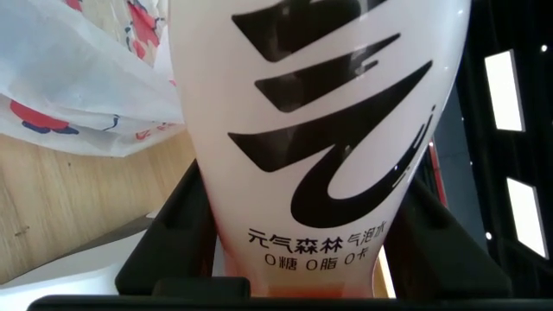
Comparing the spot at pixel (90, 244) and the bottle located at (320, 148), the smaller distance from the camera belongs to the bottle located at (320, 148).
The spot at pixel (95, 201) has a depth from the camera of 0.16 meters.
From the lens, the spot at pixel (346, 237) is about 0.08 meters away.
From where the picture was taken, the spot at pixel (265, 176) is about 0.06 meters away.
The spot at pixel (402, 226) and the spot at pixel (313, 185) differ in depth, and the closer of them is the spot at pixel (313, 185).
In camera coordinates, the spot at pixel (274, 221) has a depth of 0.07 meters.
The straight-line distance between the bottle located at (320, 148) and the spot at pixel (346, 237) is 0.03 meters.
